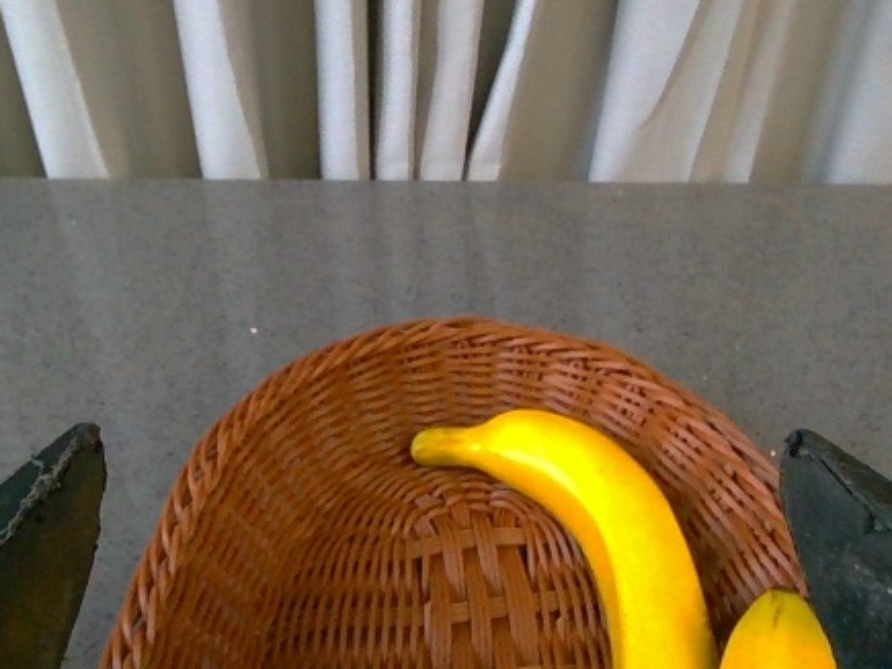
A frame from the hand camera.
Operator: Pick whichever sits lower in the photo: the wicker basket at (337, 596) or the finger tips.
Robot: the wicker basket at (337, 596)
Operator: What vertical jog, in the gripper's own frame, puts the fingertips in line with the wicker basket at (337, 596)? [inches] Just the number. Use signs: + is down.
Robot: 8.5
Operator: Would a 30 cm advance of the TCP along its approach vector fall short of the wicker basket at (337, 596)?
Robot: no
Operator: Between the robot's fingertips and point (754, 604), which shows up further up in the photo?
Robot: the robot's fingertips
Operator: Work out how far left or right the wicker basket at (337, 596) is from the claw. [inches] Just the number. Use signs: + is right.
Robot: -1.0
